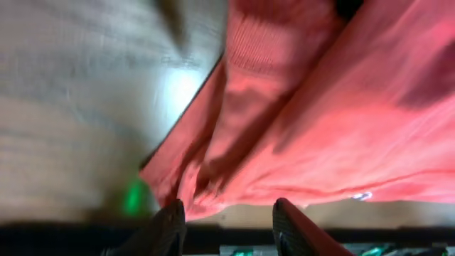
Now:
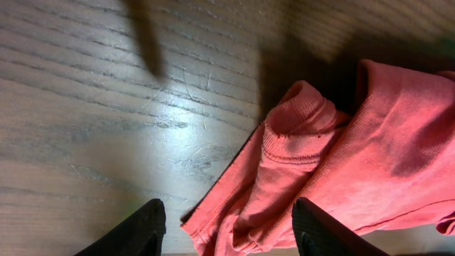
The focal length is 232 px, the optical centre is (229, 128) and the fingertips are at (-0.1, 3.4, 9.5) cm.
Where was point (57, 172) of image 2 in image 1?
[58, 114]
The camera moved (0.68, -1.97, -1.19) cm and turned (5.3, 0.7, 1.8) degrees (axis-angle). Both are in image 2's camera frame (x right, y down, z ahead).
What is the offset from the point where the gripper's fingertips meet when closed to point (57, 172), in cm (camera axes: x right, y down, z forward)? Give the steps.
Match in image 1: (58, 114)
Lens distortion: small
Corrected for the turn = (58, 114) rotated by (-5.3, -0.7, -1.8) degrees = (54, 141)
Disparity in y = 141 - 172 = -31 px
Pixels from centre = 141 - 128 = 13 px
Depth = (focal length × move down - pixels from centre × move ahead) / disparity = (232 × (-1.97) - 13 × (-1.19)) / (-31) = (-457.04 - (-15.47)) / (-31) = -441.57 / (-31) = 14.2 cm
Right of the camera = (x - centre x) × depth / focal length = (57 - 229) × 14.2 / 232 = -10.5 cm
Down from the camera = (y - centre y) × depth / focal length = (172 - 128) × 14.2 / 232 = 2.7 cm
Offset = (right, down, depth) - fingertips = (-10.5, 2.7, 14.2) - (-0.1, 3.4, 9.5) = (-10.4, -0.7, 4.7) cm
Would the fingertips close on that exact spot? no
